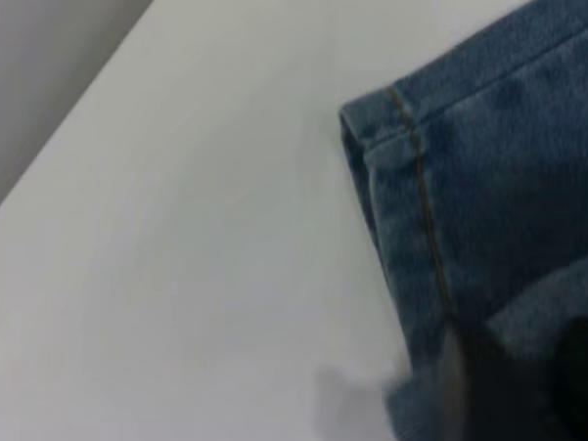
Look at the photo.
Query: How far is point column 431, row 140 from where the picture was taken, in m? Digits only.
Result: 0.177
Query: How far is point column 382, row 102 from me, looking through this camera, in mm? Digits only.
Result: 185
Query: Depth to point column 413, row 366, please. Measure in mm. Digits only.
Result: 170
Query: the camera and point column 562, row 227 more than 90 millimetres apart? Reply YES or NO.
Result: YES
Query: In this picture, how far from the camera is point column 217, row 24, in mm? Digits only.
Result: 206
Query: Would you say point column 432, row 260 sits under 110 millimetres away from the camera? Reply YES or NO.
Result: NO
